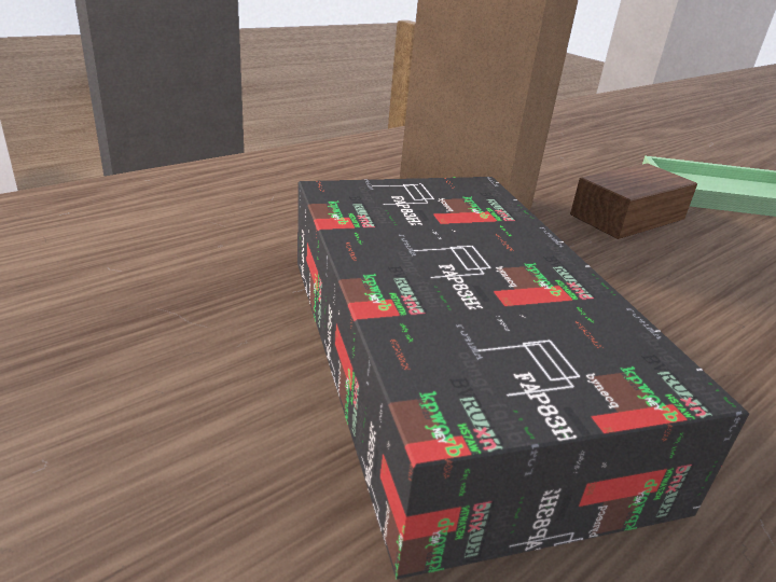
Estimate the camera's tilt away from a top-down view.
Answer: 58°.
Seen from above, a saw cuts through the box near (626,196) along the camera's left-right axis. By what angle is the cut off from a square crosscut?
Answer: 53°.
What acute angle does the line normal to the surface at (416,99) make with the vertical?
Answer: 90°.
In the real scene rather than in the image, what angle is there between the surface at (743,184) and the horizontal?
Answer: 1°.
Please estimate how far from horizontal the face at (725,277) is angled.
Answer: 0°.
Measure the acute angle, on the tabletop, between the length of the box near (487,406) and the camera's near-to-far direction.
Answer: 19°.
